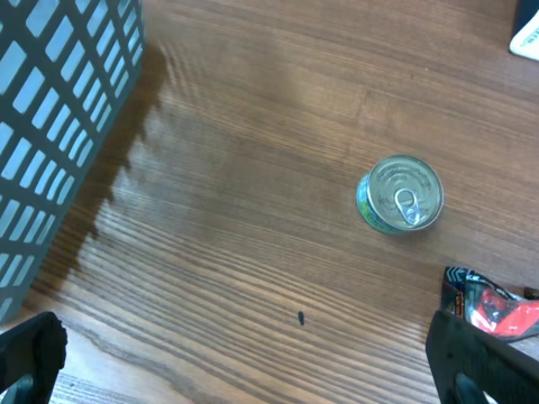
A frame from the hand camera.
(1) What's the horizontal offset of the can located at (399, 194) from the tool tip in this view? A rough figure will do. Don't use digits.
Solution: right: fifteen centimetres
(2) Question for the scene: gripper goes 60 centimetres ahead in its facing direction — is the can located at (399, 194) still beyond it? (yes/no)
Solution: no
